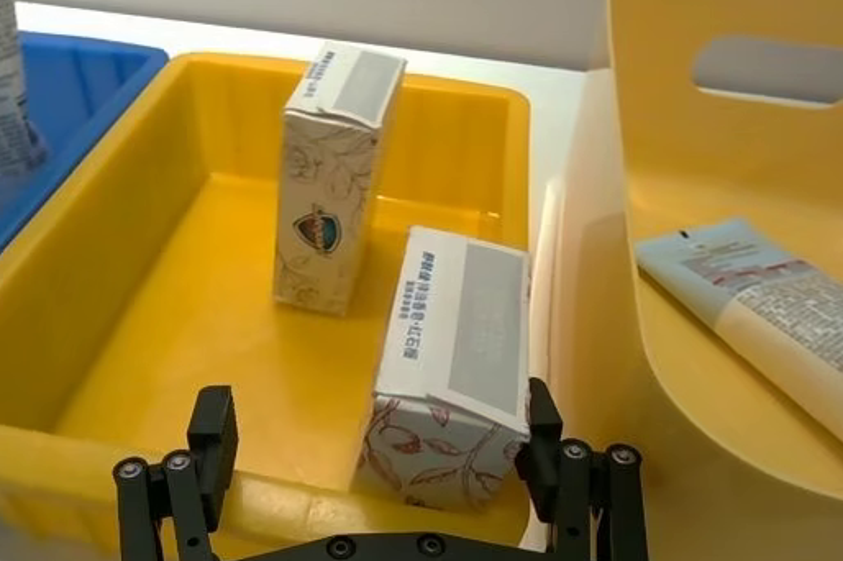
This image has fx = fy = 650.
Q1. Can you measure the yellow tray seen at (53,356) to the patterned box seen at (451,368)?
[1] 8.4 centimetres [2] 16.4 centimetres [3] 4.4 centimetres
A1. [2] 16.4 centimetres

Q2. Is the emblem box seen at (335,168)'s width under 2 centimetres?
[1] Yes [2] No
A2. [2] No

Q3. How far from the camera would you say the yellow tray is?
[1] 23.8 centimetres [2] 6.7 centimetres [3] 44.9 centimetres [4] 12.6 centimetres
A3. [1] 23.8 centimetres

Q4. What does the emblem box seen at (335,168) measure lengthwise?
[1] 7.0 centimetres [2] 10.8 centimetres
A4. [2] 10.8 centimetres

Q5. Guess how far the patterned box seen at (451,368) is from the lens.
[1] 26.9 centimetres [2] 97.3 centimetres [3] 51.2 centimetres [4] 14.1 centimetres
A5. [4] 14.1 centimetres

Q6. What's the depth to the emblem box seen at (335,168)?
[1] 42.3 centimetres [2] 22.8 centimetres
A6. [2] 22.8 centimetres

